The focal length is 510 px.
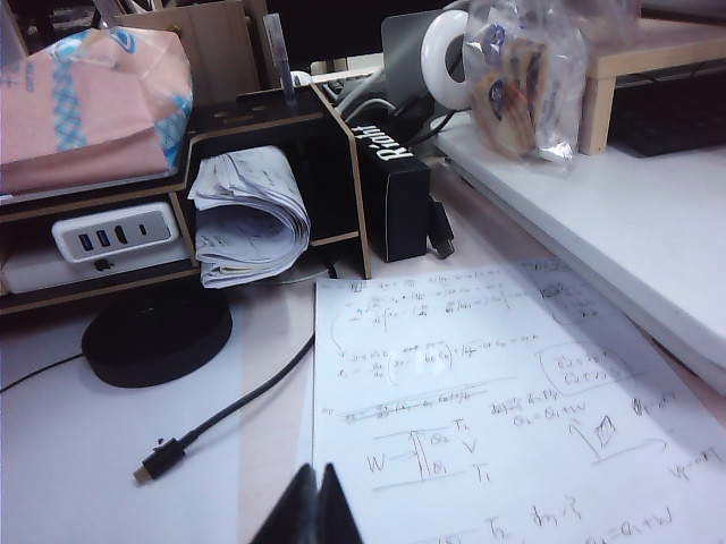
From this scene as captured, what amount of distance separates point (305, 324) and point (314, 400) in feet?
0.268

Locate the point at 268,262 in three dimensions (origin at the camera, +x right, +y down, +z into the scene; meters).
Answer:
(-0.070, -0.006, 0.356)

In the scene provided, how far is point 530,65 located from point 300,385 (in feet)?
0.996

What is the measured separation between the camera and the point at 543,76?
1.338 ft

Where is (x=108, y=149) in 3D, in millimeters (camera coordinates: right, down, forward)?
(-160, -75, 318)

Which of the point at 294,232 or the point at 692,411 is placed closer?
the point at 692,411

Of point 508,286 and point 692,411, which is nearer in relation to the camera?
point 692,411

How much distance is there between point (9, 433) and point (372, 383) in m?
0.222

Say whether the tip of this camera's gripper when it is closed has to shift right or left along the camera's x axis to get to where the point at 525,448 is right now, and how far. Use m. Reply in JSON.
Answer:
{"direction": "right", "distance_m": 0.089}

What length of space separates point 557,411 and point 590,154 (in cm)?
25.9

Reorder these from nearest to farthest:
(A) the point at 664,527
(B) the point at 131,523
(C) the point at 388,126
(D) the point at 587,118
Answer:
(A) the point at 664,527
(B) the point at 131,523
(D) the point at 587,118
(C) the point at 388,126

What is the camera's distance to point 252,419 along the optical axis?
0.996 feet

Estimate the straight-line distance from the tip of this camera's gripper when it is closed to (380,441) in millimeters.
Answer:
190

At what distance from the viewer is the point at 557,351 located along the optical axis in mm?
324

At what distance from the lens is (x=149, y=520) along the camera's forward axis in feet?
0.832

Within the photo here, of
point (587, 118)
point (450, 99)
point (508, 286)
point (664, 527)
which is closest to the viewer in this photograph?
point (664, 527)

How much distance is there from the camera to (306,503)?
0.286 ft

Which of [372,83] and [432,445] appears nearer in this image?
[432,445]

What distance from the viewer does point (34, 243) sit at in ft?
1.278

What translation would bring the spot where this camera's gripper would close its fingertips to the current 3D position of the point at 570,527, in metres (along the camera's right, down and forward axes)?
(0.097, 0.076, 0.131)

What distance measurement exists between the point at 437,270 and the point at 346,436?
7.12 inches

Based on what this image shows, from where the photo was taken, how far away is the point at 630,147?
0.454 meters

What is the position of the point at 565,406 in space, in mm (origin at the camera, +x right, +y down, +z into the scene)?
(108, 75, 285)

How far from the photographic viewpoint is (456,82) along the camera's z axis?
0.498 meters

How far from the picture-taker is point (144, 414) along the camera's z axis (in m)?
0.316

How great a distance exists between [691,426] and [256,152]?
1.152 feet

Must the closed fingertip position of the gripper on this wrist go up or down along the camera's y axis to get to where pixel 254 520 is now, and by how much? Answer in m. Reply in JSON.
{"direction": "down", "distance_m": 0.083}
